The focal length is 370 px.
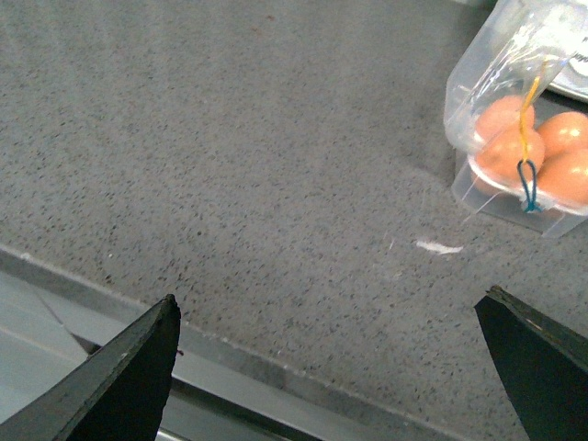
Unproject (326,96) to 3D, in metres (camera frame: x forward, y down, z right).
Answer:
(0.354, -0.126, 0.032)

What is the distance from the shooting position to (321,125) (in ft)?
1.056

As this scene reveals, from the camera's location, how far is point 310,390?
7.39 inches

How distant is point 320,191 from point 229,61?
18.8 cm

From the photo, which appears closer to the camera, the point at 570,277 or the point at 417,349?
the point at 417,349

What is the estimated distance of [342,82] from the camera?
376 mm

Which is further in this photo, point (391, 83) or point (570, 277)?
point (391, 83)

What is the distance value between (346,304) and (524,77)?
0.554 ft

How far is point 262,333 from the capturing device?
19.6 cm

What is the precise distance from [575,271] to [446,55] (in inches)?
12.80

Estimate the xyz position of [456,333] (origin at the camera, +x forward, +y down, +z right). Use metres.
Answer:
(0.215, 0.063, 0.096)

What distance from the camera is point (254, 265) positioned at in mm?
221

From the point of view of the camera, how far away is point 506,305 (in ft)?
0.290

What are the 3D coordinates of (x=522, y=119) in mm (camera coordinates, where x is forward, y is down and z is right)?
(226, -66, 142)

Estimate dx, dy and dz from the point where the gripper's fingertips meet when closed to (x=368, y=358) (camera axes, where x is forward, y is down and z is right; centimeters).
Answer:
(9.4, 5.0, 3.2)

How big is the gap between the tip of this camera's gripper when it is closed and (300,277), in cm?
12.0

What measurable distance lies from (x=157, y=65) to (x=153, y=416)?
33.1 centimetres

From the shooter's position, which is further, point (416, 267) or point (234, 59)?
point (234, 59)

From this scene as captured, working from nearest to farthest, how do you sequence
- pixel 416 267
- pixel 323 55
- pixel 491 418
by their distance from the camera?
pixel 491 418 → pixel 416 267 → pixel 323 55

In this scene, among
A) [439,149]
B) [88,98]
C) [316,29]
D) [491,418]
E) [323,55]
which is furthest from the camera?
[316,29]

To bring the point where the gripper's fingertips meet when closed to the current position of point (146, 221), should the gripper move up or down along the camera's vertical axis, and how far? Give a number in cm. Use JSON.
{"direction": "up", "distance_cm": 2.4}

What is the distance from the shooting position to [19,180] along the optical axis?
233mm

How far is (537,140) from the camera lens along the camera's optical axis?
0.825ft

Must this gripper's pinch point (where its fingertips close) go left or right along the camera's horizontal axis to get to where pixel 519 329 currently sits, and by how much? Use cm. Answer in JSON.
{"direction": "right", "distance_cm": 4.3}

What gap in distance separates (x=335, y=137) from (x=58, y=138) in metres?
0.212

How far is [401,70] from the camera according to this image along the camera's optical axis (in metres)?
0.418

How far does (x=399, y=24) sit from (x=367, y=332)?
18.45 inches
